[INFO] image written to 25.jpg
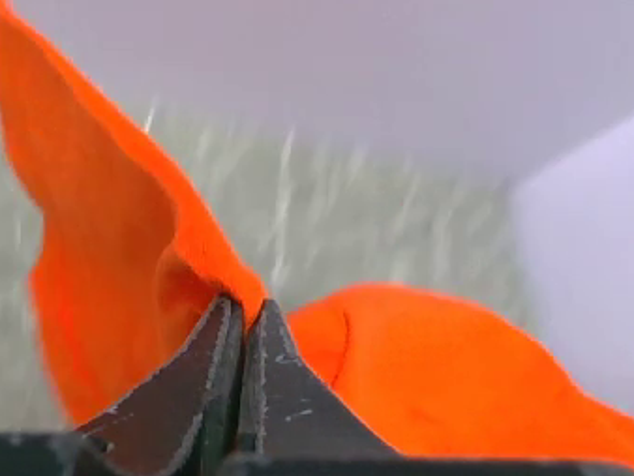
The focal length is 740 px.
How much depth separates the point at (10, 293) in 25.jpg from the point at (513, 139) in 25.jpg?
34.3cm

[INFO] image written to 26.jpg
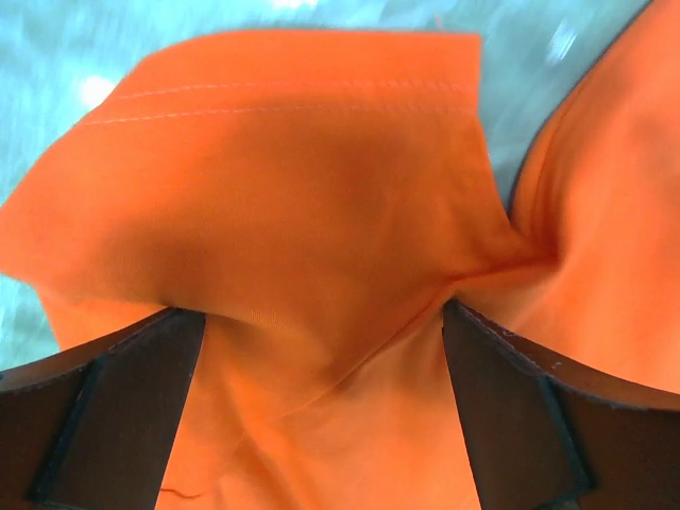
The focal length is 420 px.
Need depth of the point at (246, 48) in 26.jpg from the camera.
11.5cm

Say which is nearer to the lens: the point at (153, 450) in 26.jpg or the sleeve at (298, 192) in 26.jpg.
the point at (153, 450) in 26.jpg

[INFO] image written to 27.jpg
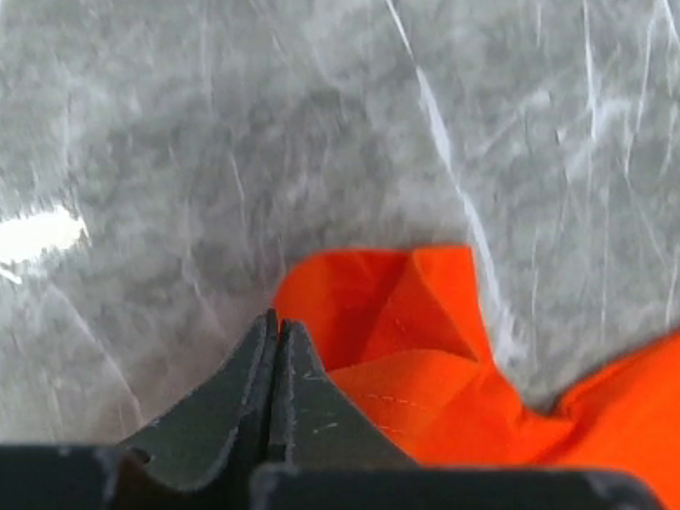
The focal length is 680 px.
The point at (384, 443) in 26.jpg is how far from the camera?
17.5cm

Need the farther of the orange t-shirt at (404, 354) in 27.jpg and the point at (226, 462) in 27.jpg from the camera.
the orange t-shirt at (404, 354) in 27.jpg

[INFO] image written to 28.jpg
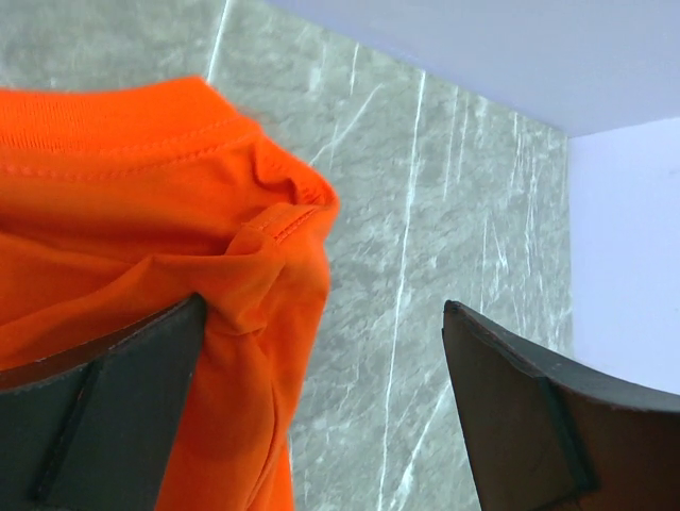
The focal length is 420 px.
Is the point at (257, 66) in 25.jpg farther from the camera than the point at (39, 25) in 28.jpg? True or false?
true

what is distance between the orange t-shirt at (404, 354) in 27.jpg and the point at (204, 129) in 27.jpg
9.0cm

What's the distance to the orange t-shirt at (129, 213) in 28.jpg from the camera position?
13.8cm

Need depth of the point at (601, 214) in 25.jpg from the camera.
86.5cm

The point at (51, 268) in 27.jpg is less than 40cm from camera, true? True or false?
true

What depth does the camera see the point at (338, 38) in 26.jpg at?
11.6cm

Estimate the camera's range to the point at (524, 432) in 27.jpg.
23.0cm

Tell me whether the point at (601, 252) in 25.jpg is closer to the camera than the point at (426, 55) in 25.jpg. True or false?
false

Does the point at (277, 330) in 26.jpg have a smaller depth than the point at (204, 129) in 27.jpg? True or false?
true

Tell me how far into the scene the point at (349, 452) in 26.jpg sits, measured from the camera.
17.3cm

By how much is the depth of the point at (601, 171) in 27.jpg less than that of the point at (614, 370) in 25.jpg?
58.8cm

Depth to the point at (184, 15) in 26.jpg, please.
11.1cm

